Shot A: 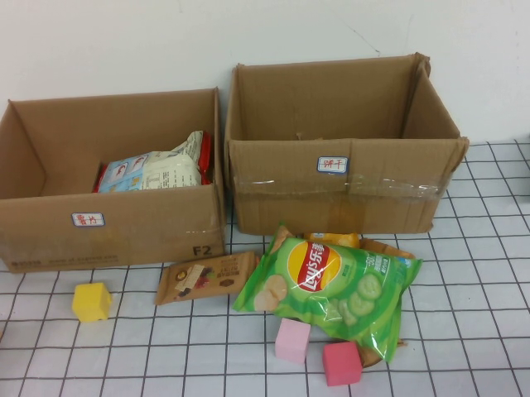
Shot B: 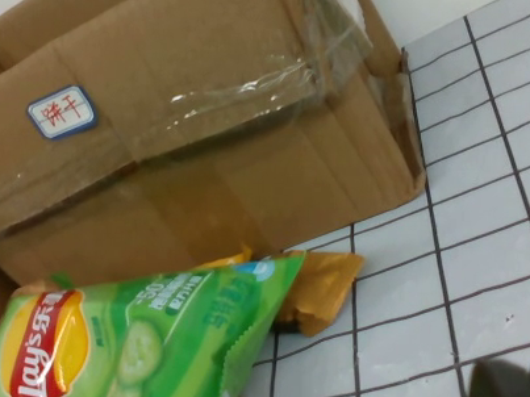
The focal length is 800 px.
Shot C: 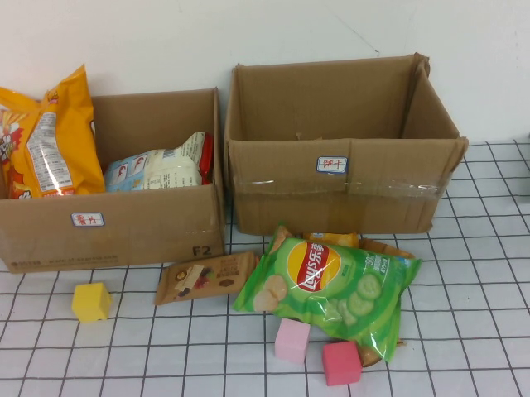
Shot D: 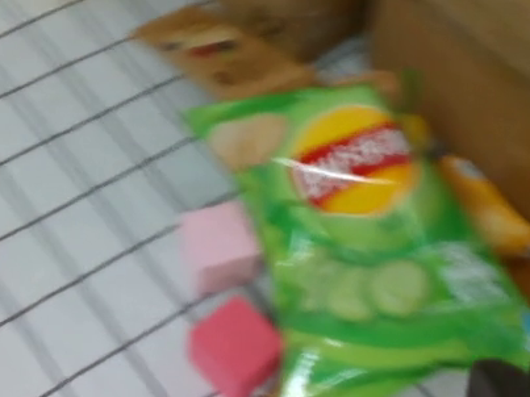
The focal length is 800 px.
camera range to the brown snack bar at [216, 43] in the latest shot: 0.520 metres
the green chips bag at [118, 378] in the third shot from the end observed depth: 0.361 metres
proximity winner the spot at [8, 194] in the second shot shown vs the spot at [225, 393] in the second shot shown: the spot at [225, 393] in the second shot shown
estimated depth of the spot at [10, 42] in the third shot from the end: 0.586 metres
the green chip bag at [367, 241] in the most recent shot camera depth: 0.387 metres
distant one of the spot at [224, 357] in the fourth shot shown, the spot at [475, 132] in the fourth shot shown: the spot at [475, 132] in the fourth shot shown
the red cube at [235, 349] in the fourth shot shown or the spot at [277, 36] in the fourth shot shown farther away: the spot at [277, 36] in the fourth shot shown
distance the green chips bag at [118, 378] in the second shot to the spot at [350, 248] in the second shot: 0.171 metres
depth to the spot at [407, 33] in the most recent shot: 0.481 metres
